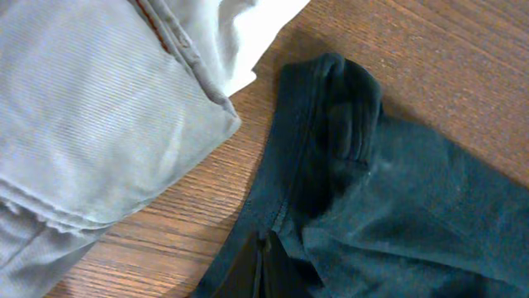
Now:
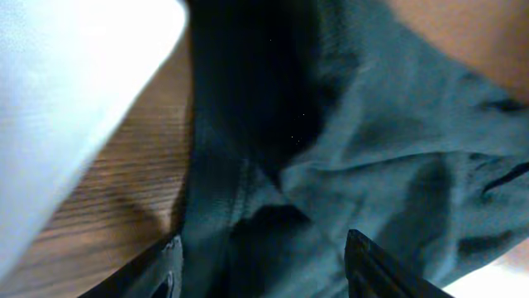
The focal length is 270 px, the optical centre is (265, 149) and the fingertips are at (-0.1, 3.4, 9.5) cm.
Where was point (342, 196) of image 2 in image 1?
[357, 273]
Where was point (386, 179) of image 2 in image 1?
[408, 276]
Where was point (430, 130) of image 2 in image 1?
[465, 247]
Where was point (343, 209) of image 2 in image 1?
[354, 284]
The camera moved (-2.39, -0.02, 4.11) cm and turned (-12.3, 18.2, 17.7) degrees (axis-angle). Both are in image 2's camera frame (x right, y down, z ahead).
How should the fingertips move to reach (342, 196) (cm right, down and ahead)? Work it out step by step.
In image 1: (357, 273)
Lens distortion: small
Corrected for the turn = (357, 273) rotated by (12.3, -18.2, -17.7) degrees = (287, 186)
Disparity in x = 287 - 342 = -55 px
Pixels from centre = 287 - 265 = 22 px
Depth = (focal length * move right - pixels from centre * move ahead) / disparity = (270 * (-2.39) - 22 * 4.11) / (-55) = (-645.3 - 90.42) / (-55) = -735.72 / (-55) = 13.4 cm
Right of the camera = (x - centre x) * depth / focal length = (342 - 265) * 13.4 / 270 = 3.8 cm
Down from the camera = (y - centre y) * depth / focal length = (196 - 149) * 13.4 / 270 = 2.3 cm
Offset = (right, down, depth) - fingertips = (3.8, 2.3, 13.4) - (-0.1, 3.4, 9.5) = (3.9, -1.1, 3.9) cm
Between the fingers? no
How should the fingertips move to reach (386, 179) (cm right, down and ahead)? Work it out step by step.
In image 1: (408, 276)
Lens distortion: small
Corrected for the turn = (408, 276) rotated by (12.3, -18.2, -17.7) degrees = (325, 173)
Disparity in x = 325 - 386 = -61 px
Pixels from centre = 325 - 265 = 60 px
Depth = (focal length * move right - pixels from centre * move ahead) / disparity = (270 * (-2.39) - 60 * 4.11) / (-61) = (-645.3 - 246.6) / (-61) = -891.9 / (-61) = 14.6 cm
Right of the camera = (x - centre x) * depth / focal length = (386 - 265) * 14.6 / 270 = 6.5 cm
Down from the camera = (y - centre y) * depth / focal length = (179 - 149) * 14.6 / 270 = 1.6 cm
Offset = (right, down, depth) - fingertips = (6.5, 1.6, 14.6) - (-0.1, 3.4, 9.5) = (6.6, -1.8, 5.1) cm
Between the fingers? no
